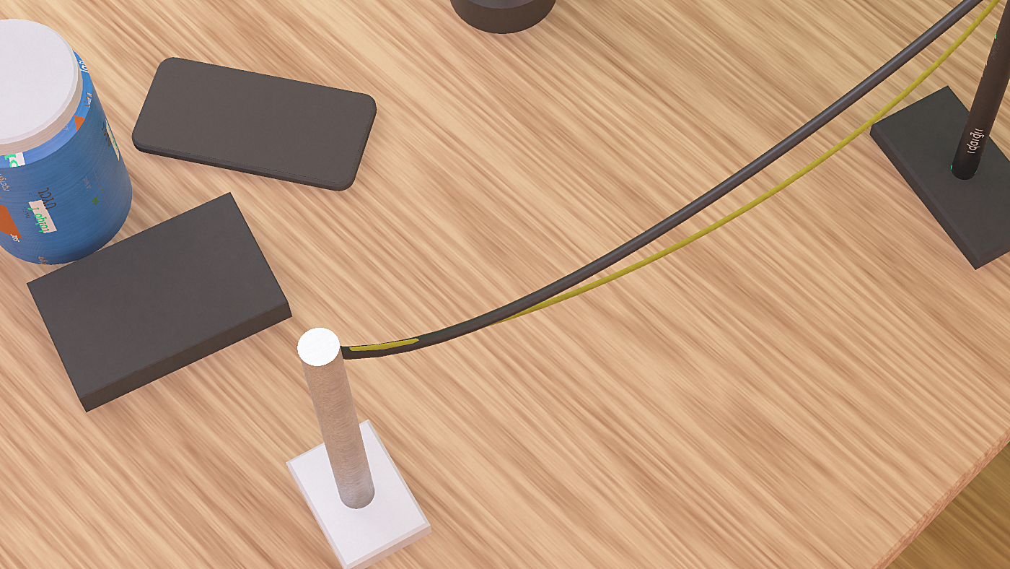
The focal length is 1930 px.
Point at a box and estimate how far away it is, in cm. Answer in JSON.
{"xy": [159, 301], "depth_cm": 111.3}
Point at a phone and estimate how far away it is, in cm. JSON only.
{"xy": [255, 123], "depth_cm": 118.2}
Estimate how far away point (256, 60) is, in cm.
121.4
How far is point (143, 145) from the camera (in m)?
1.178
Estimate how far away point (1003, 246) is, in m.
1.121
